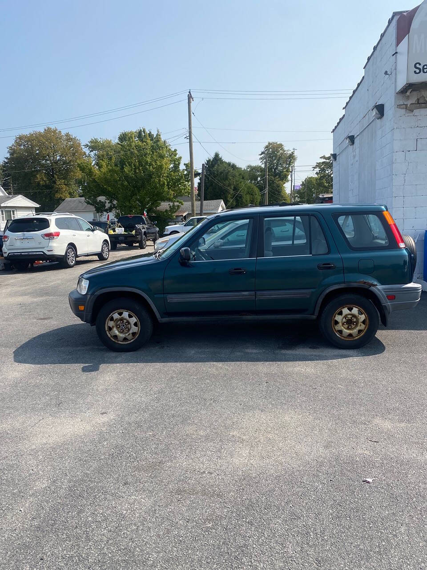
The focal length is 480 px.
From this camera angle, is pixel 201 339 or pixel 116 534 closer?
pixel 116 534

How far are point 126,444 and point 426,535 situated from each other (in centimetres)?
220

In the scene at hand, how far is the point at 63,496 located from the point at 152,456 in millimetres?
707

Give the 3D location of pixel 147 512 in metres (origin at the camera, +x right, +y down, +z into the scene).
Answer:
(-0.40, 1.39, 2.92)

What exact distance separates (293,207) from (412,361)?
2.38 metres

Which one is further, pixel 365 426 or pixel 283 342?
pixel 283 342

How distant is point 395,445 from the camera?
3.66 meters

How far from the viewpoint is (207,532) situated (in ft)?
8.95

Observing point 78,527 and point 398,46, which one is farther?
point 398,46

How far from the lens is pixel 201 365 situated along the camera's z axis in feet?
18.5

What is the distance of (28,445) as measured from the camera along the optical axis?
151 inches

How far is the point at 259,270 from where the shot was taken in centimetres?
603

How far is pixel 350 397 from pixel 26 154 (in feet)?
251

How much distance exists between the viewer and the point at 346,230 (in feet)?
19.9

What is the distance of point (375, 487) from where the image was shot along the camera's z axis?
3.12 m

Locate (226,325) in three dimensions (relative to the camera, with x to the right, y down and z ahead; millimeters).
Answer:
(205, 629, 7445)

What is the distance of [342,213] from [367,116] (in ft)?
28.7

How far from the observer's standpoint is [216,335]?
6.89 m

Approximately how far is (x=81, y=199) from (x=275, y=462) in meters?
75.1

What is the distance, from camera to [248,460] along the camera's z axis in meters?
3.49

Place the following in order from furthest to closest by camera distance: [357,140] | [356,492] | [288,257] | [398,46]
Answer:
1. [357,140]
2. [398,46]
3. [288,257]
4. [356,492]

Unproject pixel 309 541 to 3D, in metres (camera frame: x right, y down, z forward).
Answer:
(0.53, 1.41, 2.63)

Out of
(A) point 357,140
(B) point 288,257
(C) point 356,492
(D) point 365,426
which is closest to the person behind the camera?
(C) point 356,492
